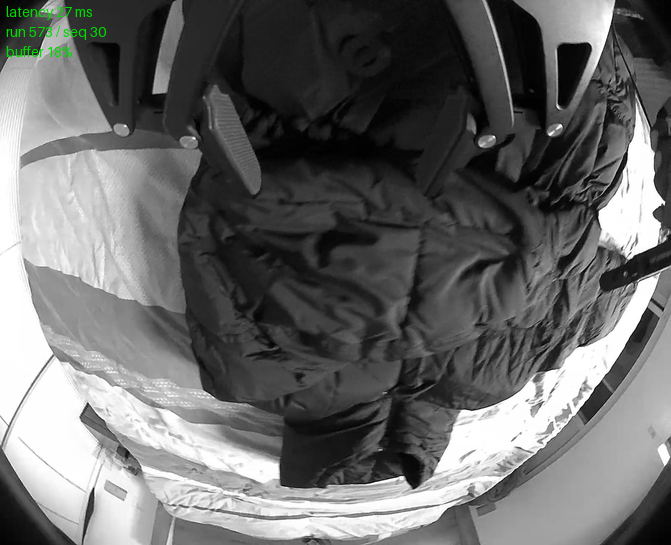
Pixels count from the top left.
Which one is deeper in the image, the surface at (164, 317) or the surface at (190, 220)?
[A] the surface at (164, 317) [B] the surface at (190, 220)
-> A
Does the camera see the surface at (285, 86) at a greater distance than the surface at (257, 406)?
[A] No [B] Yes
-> A
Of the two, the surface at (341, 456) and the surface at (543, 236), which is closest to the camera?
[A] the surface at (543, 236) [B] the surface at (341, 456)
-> A
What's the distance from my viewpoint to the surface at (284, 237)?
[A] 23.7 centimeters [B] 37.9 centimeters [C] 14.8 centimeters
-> C
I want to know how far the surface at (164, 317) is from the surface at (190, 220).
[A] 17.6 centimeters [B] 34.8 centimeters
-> A
